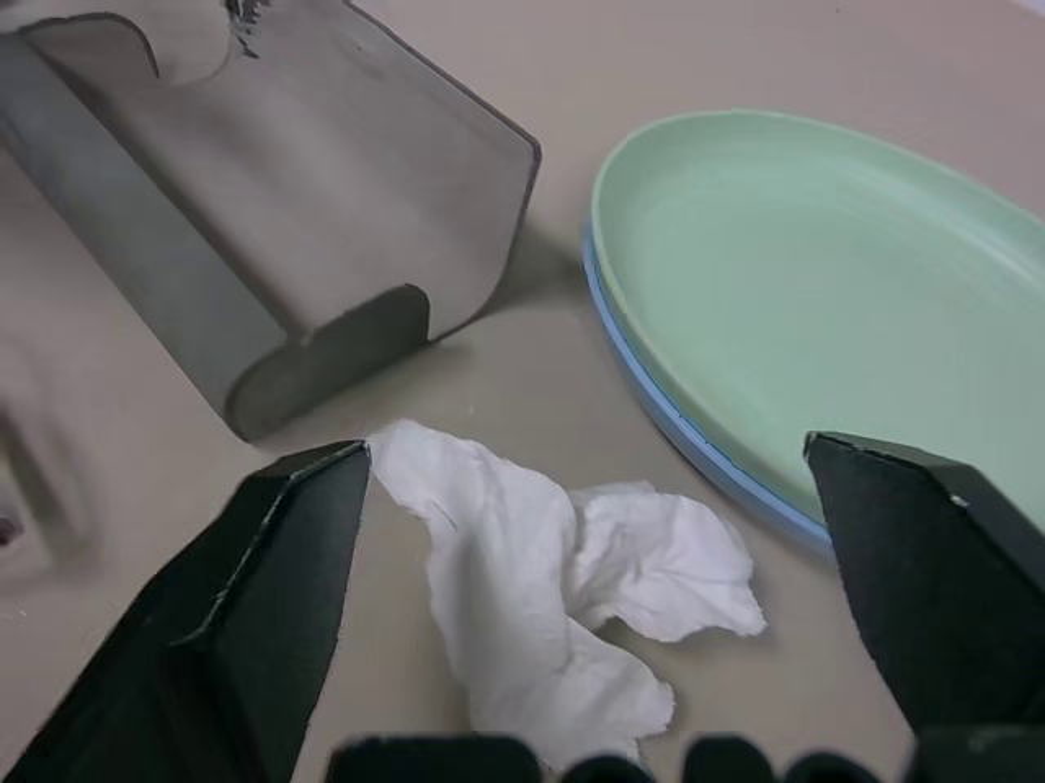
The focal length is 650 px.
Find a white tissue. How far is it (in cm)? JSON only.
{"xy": [534, 563], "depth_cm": 12.2}
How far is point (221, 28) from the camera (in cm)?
24.4
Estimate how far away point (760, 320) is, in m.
0.209
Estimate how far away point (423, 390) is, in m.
0.173
